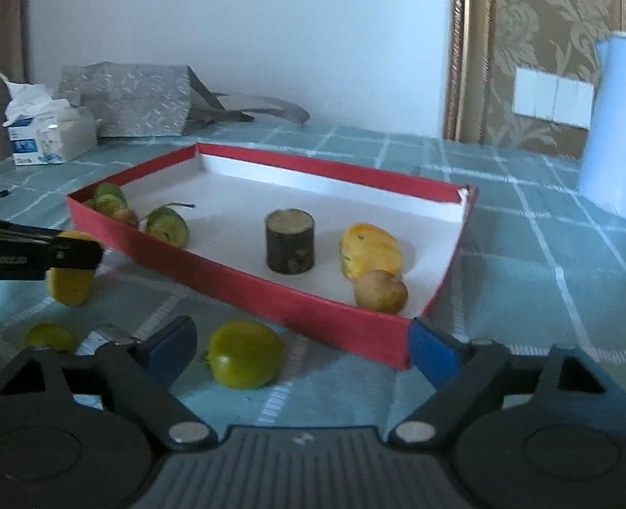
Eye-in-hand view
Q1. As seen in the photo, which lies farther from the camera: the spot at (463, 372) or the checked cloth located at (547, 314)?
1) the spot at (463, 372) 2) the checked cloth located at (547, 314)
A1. 2)

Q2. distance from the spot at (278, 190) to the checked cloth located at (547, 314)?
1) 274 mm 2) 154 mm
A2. 1)

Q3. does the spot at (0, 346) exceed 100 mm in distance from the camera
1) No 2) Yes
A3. 2)

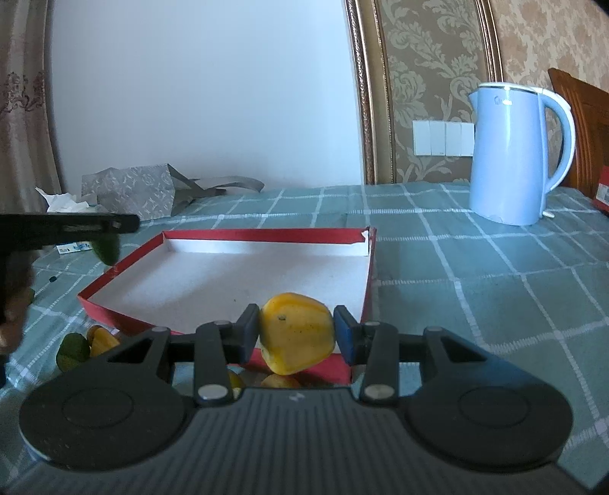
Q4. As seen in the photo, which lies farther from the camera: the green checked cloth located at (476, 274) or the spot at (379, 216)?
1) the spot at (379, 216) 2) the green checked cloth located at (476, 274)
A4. 1)

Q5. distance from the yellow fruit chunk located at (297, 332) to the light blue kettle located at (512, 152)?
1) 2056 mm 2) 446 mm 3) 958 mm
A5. 2)

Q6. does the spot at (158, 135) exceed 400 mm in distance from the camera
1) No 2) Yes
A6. 2)

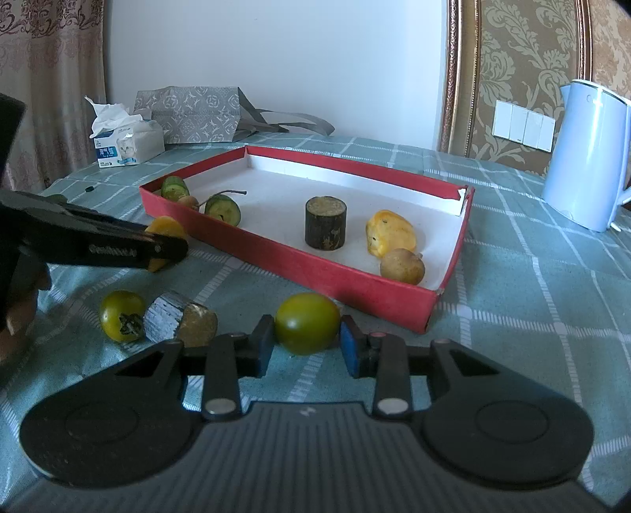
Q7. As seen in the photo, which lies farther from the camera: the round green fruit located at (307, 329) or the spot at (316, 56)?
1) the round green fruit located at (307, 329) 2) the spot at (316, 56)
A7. 2)

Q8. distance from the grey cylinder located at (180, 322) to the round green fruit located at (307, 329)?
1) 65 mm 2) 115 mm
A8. 1)

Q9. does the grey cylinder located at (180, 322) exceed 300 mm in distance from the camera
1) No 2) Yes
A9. 1)

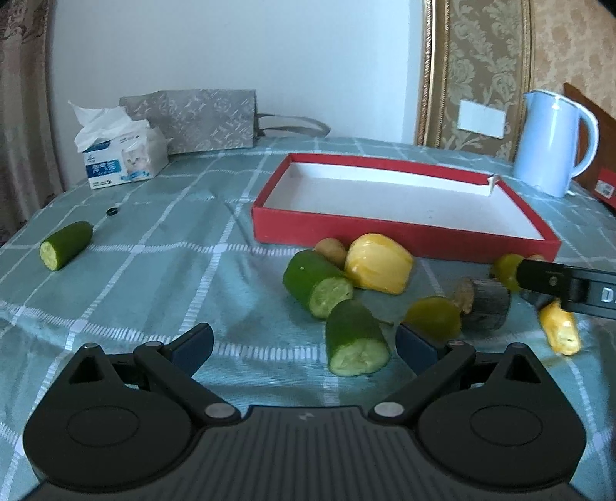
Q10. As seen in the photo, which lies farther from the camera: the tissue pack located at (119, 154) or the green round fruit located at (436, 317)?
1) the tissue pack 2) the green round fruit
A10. 1)

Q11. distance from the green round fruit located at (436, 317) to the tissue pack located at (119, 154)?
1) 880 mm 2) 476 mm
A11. 2)

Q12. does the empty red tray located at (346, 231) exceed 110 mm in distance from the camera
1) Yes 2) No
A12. 1)

